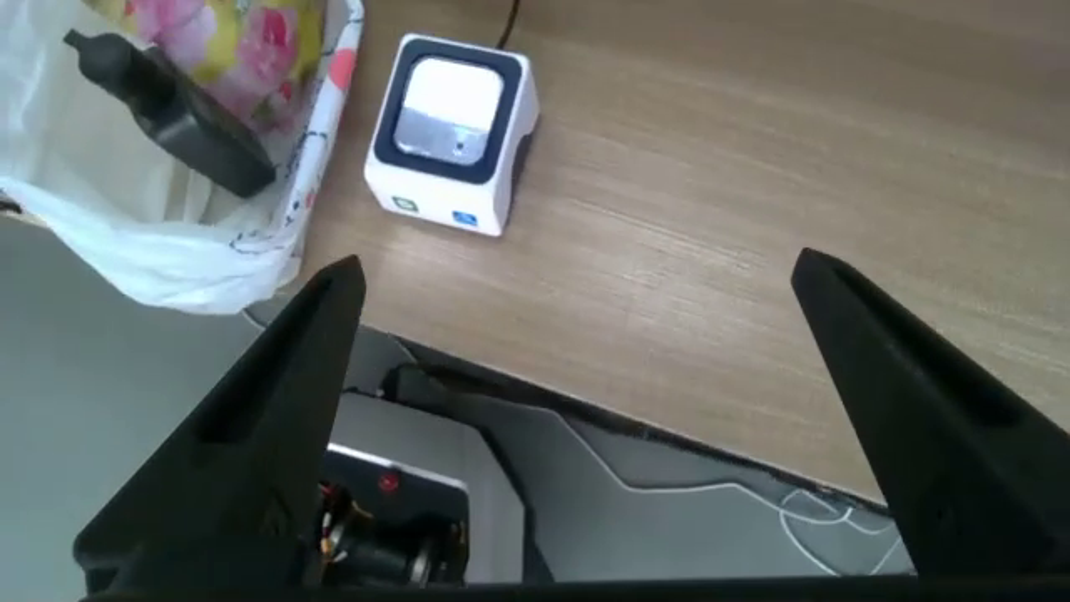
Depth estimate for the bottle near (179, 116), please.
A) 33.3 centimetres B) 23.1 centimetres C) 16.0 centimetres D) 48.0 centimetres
A
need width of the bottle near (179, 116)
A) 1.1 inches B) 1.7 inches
B
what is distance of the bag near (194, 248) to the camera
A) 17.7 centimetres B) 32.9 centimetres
B
